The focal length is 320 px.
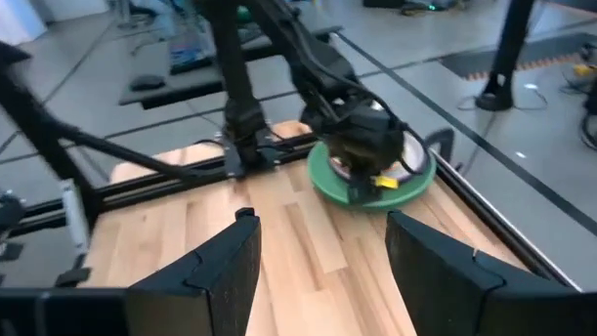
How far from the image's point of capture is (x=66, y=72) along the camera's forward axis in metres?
4.078

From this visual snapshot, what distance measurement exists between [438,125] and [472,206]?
1.889m

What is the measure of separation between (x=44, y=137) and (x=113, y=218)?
0.212m

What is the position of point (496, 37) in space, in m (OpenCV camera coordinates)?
(2.112, -1.388, 3.340)

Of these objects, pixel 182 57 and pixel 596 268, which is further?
pixel 596 268

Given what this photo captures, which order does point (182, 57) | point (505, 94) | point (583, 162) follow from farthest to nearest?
point (505, 94) > point (583, 162) > point (182, 57)

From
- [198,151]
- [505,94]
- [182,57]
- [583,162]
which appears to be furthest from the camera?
[505,94]

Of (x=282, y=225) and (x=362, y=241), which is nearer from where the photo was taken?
(x=362, y=241)

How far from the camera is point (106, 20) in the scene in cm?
533.2

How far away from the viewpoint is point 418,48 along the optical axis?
340.3 centimetres

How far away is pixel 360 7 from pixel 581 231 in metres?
4.438

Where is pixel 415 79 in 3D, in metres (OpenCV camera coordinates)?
(1.069, -0.805, 2.873)

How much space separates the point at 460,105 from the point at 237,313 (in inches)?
108.20

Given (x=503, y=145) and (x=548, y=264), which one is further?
(x=503, y=145)

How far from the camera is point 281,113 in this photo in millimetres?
2715

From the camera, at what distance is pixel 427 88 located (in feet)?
8.929

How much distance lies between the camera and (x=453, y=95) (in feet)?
8.464

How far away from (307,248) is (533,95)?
2.699 meters

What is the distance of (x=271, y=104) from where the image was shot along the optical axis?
288.4 centimetres

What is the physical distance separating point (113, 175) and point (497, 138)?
2230mm

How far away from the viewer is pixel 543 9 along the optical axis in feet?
12.441

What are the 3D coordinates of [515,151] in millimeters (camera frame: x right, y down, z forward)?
(1364, -101, 1973)

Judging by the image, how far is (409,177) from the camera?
1.971 feet
